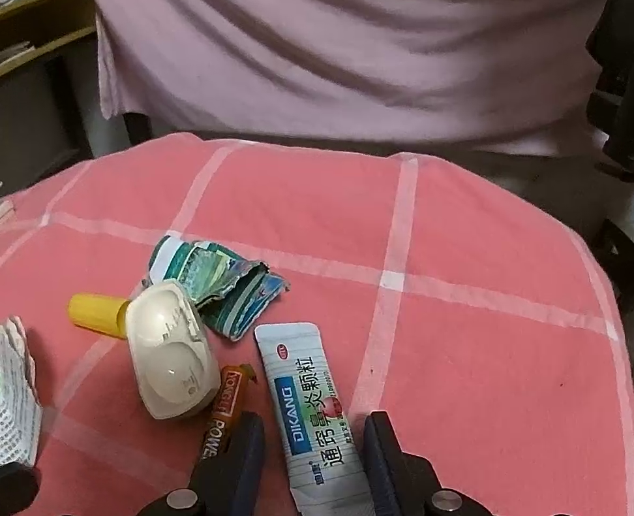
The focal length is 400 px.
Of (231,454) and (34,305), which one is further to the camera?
(34,305)

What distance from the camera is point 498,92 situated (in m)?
0.742

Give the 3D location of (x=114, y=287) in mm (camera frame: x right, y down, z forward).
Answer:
(-88, 11, 159)

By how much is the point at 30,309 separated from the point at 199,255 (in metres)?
0.087

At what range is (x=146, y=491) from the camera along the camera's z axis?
93mm

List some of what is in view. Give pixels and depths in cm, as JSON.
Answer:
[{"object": "blue-and-white sachet", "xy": [319, 427], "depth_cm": 10.9}, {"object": "orange battery", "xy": [224, 407], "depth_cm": 11.2}, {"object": "crumpled green wrapper", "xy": [214, 283], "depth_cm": 14.5}, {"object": "yellow cap", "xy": [97, 313], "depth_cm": 13.5}, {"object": "cream earbud case", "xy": [169, 368], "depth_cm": 11.6}]

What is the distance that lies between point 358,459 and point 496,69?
0.848 meters

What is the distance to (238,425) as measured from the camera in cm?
9.9

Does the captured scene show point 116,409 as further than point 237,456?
Yes

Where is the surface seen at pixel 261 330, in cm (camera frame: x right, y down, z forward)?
(-1.9, 2.5, 13.7)

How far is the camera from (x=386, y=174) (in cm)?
20.8

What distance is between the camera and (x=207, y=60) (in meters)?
0.814

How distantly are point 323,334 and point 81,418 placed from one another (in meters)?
0.091

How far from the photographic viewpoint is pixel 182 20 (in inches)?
30.10

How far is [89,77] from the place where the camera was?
100.1 centimetres

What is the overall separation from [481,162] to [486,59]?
0.278 meters

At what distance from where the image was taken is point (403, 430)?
0.110 metres

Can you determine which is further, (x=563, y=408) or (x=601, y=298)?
(x=601, y=298)
